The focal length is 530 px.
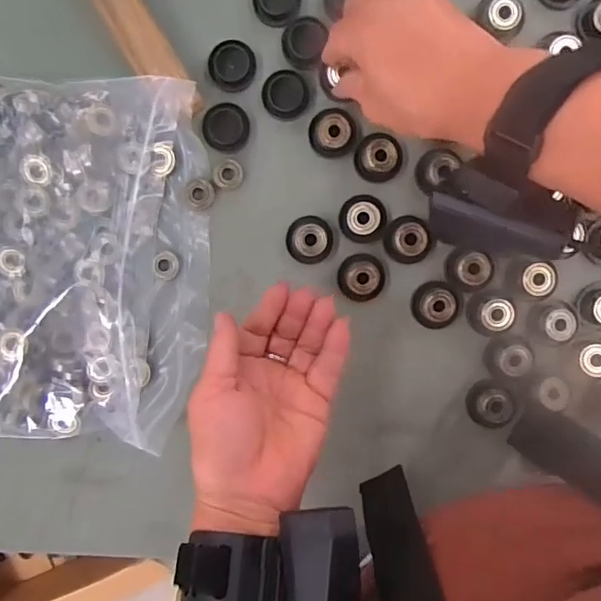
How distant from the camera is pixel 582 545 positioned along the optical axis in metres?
0.255

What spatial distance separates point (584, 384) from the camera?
371 millimetres

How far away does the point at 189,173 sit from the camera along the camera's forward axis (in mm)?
357

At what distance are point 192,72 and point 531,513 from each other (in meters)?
0.333

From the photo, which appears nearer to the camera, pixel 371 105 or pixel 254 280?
pixel 371 105

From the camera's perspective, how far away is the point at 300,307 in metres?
0.319

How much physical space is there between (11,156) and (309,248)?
19.9 cm

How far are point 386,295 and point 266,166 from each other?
0.121m

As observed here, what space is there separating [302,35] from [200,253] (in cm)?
16.2

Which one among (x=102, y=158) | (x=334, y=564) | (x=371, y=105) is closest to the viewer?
(x=334, y=564)

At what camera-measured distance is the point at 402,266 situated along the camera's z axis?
0.369 m

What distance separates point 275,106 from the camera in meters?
0.351

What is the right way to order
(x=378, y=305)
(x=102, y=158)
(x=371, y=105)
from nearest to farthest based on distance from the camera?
(x=371, y=105) < (x=102, y=158) < (x=378, y=305)

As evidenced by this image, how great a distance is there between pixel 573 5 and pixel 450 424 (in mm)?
292

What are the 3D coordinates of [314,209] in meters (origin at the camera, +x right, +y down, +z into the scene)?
(0.009, -0.063, 0.361)

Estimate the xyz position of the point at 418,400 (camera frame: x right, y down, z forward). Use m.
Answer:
(0.081, 0.069, 0.375)

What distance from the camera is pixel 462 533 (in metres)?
0.286

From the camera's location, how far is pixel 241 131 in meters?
0.352

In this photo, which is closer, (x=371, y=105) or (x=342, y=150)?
(x=371, y=105)

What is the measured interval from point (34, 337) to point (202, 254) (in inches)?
4.83

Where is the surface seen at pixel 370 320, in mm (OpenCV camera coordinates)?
(47, 13, 367)

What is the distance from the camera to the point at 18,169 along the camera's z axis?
32.5 centimetres
